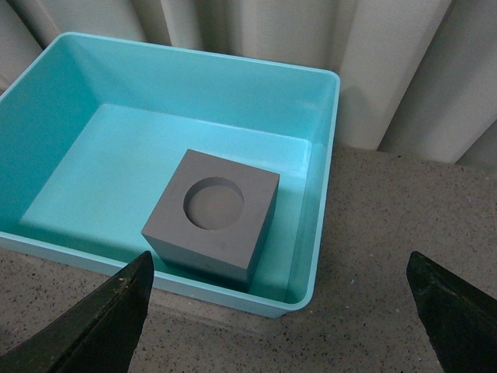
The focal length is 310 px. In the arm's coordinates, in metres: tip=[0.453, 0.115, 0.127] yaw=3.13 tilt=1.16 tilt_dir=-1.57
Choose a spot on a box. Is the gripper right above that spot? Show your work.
Box: at (102, 118)
Where the gripper would land: (263, 357)
Error right in the picture ~ -0.213 m
Error up in the picture ~ 0.283 m
Picture right, in the arm's axes = (cos(yaw), sin(yaw)) = (cos(3.13), sin(3.13)) = (-1.000, 0.012)
Picture up, in the arm's axes = (-sin(yaw), cos(yaw)) = (-0.012, -1.000)
Move = error right * picture right + error up * picture up = -0.213 * (-1.000, 0.012) + 0.283 * (-0.012, -1.000) = (0.210, -0.286) m
Goal = tip + move = (0.453, 0.115) + (0.210, -0.286) = (0.663, -0.171) m
Distance to move = sqrt(0.210**2 + (-0.286)**2) = 0.355 m
Lined up (within 0.02 m)? 0.355 >= 0.02, so no
